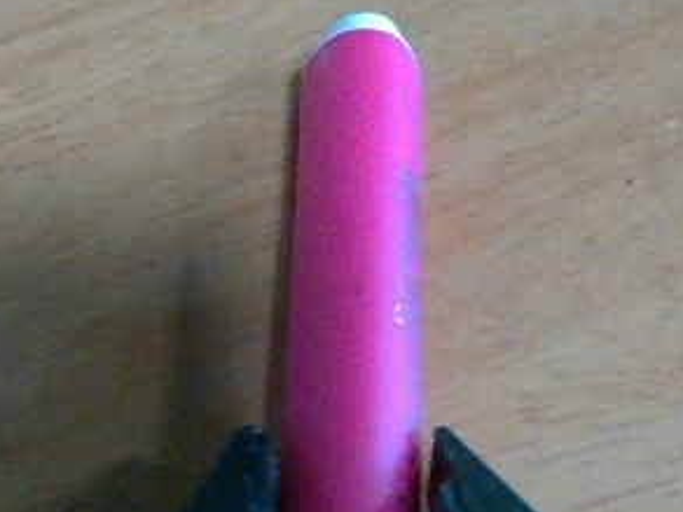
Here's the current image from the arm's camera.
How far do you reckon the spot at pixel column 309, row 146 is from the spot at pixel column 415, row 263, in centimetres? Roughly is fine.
2 centimetres.
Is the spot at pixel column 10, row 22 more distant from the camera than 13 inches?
Nope.
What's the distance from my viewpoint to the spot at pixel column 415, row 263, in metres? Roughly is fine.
0.11 metres.
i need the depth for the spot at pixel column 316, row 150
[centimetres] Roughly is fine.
12 centimetres.
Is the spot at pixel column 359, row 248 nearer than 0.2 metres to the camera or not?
Yep.
